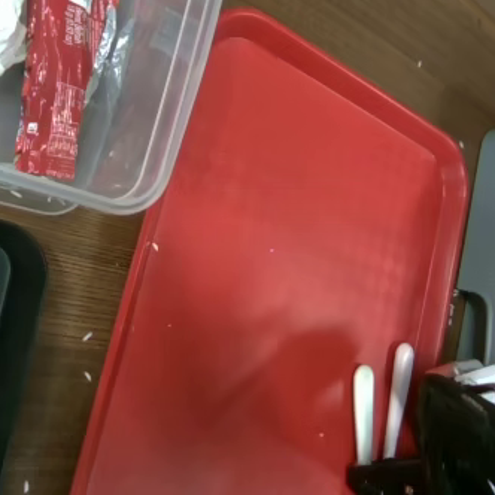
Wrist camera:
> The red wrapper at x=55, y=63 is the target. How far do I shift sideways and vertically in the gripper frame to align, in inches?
left by 2.5, up by 1.6
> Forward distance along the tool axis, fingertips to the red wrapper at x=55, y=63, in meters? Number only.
0.188
